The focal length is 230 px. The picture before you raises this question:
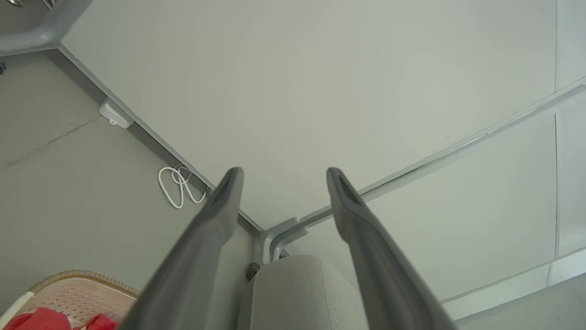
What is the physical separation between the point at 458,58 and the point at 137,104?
95.4 centimetres

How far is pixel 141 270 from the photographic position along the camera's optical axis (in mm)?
549

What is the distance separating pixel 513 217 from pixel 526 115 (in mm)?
566

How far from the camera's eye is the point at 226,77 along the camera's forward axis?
63.6 centimetres

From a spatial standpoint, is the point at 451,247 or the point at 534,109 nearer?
the point at 534,109

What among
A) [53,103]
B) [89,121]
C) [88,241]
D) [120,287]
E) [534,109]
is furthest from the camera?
[534,109]

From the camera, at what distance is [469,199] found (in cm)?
93.3

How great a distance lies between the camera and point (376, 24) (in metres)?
0.581

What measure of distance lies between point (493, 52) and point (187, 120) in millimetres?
929

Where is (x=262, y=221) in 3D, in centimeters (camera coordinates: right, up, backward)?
(-13.3, -27.2, -96.2)

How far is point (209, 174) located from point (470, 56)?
2.979 ft

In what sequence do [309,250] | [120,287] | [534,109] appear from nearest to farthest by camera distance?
[120,287] < [534,109] < [309,250]

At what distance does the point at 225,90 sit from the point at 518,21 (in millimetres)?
840

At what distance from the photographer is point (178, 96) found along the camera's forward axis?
2.168 feet

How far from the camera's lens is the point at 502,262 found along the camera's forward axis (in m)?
1.205

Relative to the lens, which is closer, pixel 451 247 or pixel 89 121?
pixel 89 121

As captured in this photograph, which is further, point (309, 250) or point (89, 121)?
point (309, 250)

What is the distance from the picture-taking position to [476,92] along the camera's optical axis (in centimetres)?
68.7

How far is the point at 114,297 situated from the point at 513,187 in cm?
134.4

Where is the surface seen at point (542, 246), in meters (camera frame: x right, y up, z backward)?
(1.345, -0.480, -1.134)

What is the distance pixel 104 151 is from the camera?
2.036ft

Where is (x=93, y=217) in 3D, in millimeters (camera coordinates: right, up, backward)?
(-475, -143, -515)

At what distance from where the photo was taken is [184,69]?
0.619 metres
